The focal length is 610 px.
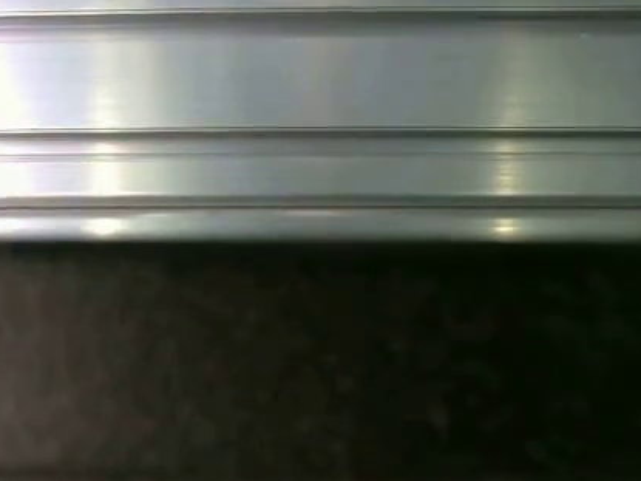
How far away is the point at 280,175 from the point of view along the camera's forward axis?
20.6 cm

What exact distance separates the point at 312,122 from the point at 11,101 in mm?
101

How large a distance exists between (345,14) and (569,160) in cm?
8.9

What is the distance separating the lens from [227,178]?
8.08 inches

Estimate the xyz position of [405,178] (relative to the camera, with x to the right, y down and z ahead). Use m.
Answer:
(0.028, -0.020, 0.210)

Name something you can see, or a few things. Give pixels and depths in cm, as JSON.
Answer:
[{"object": "ribbed metal table", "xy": [254, 81], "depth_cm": 20.2}]

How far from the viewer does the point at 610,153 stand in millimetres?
216

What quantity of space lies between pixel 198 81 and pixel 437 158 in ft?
0.273

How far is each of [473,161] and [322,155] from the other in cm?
5.1

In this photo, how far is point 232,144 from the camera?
8.09 inches

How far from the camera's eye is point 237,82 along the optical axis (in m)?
0.202

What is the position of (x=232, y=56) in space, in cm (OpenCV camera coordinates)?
(-2.9, -6.0, 20.2)

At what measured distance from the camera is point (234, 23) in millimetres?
203

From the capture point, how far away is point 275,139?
0.206 metres

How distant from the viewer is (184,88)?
0.200 meters
